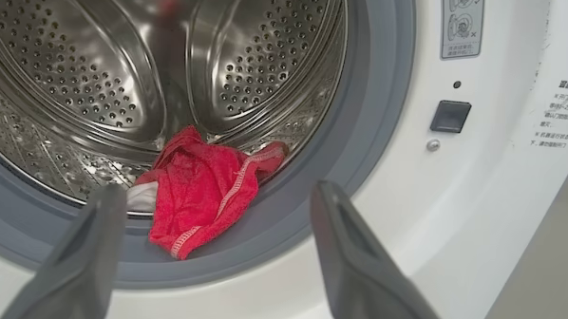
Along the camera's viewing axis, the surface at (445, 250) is 14.5 inches out.
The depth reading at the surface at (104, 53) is 24.7 inches.
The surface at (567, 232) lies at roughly 47.7 inches from the camera.
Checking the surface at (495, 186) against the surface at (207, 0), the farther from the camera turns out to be the surface at (207, 0).
